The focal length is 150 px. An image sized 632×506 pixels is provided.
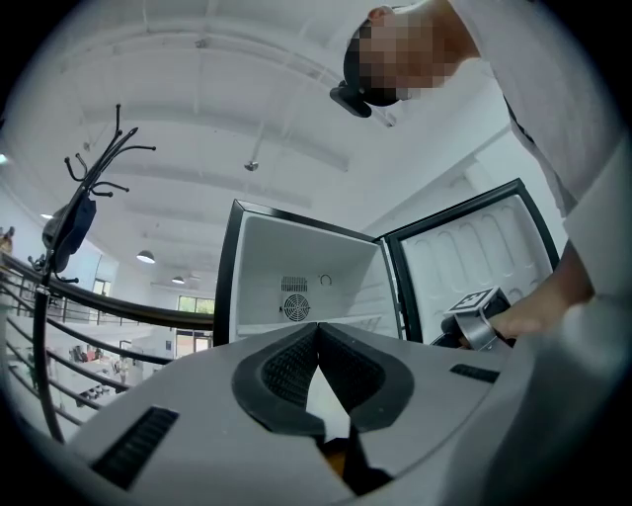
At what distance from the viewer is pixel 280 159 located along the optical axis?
2735 mm

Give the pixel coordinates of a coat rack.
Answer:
(83, 194)

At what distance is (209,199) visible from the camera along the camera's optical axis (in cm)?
312.0

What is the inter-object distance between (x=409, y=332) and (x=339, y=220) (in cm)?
304.2

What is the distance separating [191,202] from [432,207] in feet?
17.063

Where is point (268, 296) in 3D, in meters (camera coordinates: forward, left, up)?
(0.440, 0.153, -0.141)

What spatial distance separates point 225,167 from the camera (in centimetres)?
265.2

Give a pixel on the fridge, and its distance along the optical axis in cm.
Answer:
[295,267], 49.4 cm

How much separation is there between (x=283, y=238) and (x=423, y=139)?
8.787 feet

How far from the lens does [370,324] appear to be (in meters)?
0.431

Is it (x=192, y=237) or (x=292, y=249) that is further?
(x=192, y=237)

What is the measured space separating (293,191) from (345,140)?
164.9 cm

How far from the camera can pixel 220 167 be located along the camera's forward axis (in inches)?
103.22

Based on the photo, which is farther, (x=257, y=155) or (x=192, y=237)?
(x=192, y=237)

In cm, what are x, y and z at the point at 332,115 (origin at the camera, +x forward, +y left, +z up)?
(203.1, -25.6, 235.2)

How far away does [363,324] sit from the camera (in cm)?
44.9

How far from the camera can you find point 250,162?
2031mm

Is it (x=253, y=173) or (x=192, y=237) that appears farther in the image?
(x=192, y=237)

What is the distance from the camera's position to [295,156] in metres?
2.712
